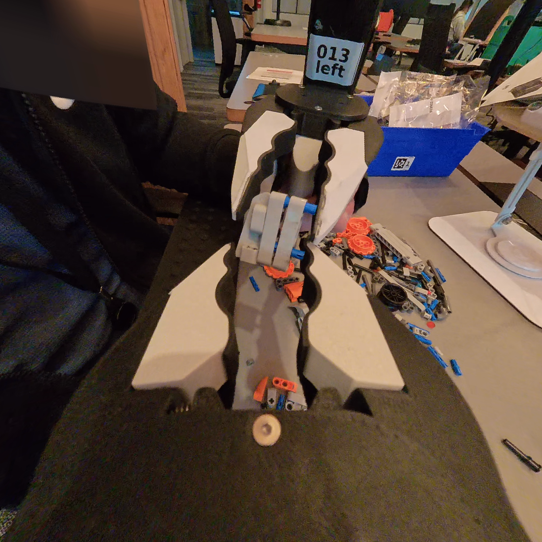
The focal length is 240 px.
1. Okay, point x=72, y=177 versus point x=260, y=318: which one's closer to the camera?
Point x=72, y=177, it seems.
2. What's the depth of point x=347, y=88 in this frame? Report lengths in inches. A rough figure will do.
It's roughly 7in from the lens.
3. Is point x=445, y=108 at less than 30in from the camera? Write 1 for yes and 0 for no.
1
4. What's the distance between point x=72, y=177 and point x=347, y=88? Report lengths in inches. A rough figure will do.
I'd say 10in.
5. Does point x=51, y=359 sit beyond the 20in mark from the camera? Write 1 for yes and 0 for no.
0
